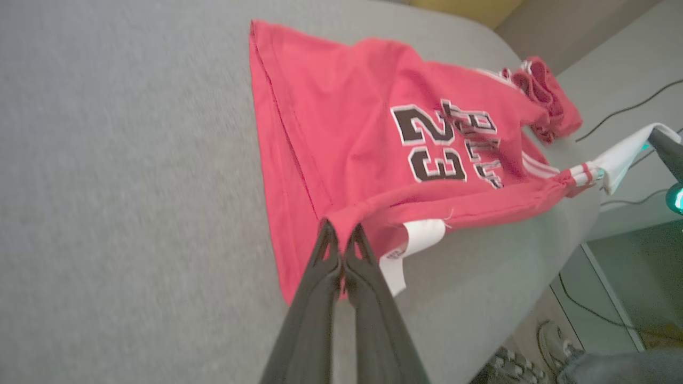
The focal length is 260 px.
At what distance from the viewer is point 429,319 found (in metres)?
0.224

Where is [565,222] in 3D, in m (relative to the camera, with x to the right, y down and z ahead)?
(0.354, 0.029, 0.400)

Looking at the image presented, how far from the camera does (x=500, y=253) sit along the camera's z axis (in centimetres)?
29.4

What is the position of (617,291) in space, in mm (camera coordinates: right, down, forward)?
(890, 284, 790)

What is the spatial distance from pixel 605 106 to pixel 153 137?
111.8 centimetres

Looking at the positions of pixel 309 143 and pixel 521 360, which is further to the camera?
pixel 521 360

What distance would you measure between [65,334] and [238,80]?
20.1 centimetres

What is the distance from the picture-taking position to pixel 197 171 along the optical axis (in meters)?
0.175

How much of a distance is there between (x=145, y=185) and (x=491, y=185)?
0.318 metres

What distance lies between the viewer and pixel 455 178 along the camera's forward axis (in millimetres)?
277

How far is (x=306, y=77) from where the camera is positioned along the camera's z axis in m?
0.239

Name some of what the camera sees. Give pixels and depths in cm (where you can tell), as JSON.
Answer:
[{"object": "red jersey", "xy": [347, 106], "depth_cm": 23.7}, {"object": "white label", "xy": [414, 240]}]

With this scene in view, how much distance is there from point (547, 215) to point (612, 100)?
700mm

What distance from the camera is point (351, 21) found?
0.329m

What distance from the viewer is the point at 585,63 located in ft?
2.482

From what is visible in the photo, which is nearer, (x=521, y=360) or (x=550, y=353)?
(x=521, y=360)

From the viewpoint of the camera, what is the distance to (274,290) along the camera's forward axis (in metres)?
0.172

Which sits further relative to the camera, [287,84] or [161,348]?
[287,84]
